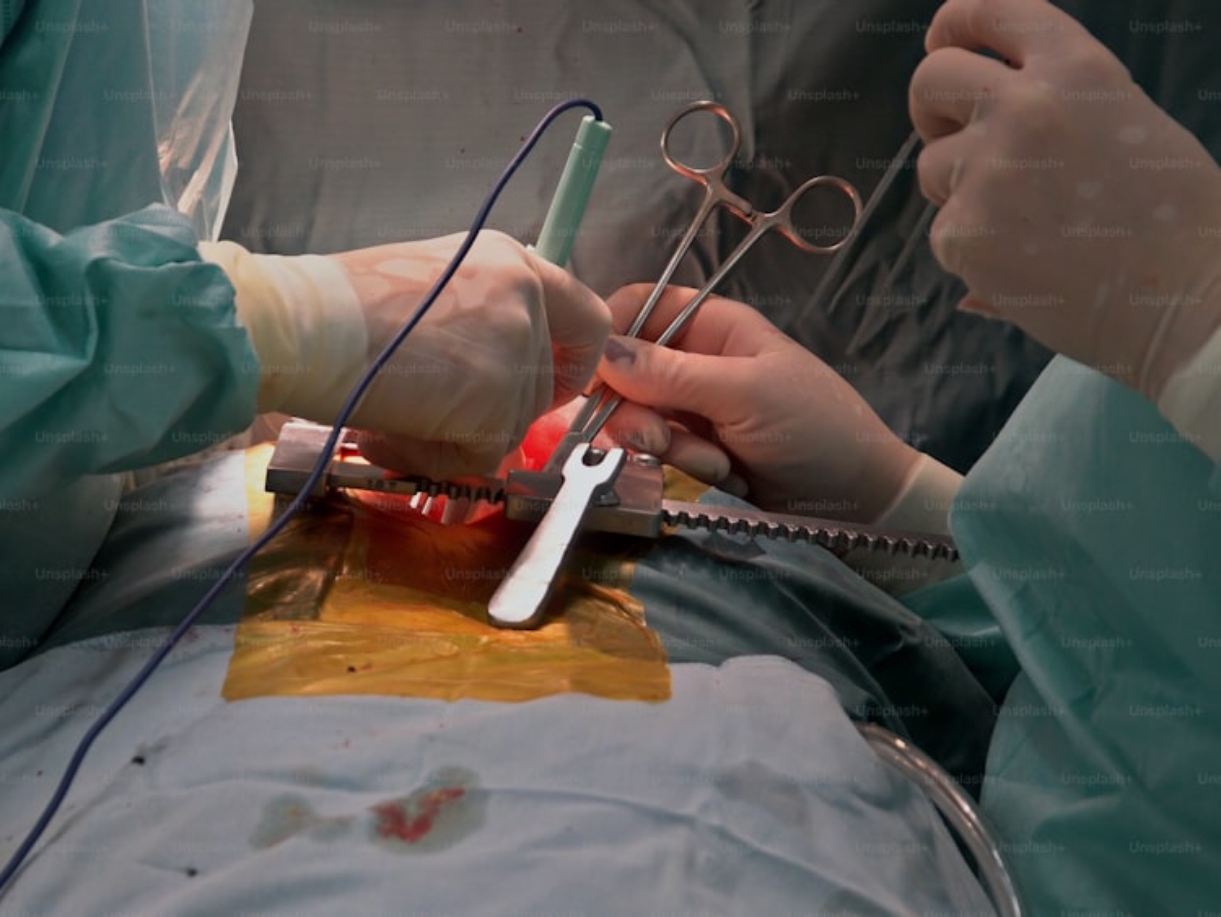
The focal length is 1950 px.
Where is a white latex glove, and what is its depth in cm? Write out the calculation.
Pixel: (443, 359)
Edges: (245, 323), (596, 362)
Span in pixels = sqrt((596 - 245)^2 + (362 - 323)^2) = 353 px
Actual span: about 17.5 cm
Distance from the camera = focal length * actual span / span in pixels = 1950 * 17.5 / 353 = 96.7 cm
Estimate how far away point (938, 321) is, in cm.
129.7
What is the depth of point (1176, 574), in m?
0.86
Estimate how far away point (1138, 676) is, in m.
0.88
